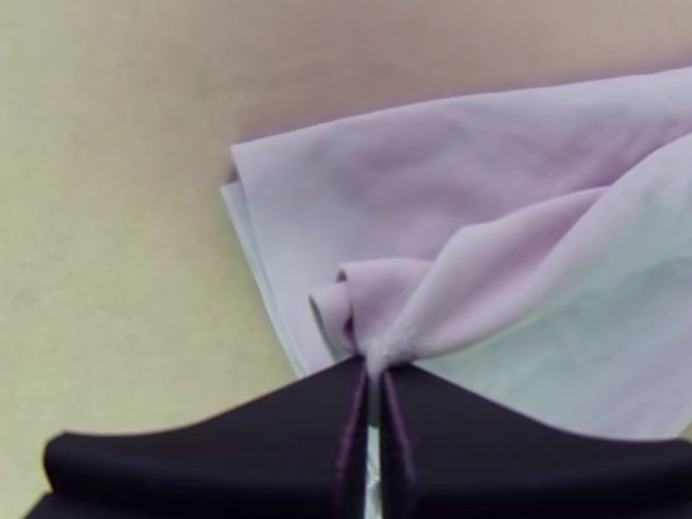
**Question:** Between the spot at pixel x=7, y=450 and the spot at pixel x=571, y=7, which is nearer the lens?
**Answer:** the spot at pixel x=7, y=450

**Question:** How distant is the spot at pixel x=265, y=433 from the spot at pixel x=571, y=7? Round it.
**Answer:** 28 centimetres

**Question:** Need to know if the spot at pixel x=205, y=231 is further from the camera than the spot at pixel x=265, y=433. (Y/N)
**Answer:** Y

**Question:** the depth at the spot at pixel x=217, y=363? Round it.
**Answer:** 17 centimetres

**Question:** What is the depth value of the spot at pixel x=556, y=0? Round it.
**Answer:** 23 centimetres

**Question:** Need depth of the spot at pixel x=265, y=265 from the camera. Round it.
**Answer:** 18 centimetres

